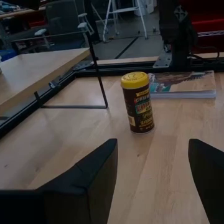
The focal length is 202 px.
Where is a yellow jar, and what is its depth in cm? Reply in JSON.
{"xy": [138, 101], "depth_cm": 35.4}
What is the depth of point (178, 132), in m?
0.373
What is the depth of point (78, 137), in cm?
41.1
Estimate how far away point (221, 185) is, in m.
0.073
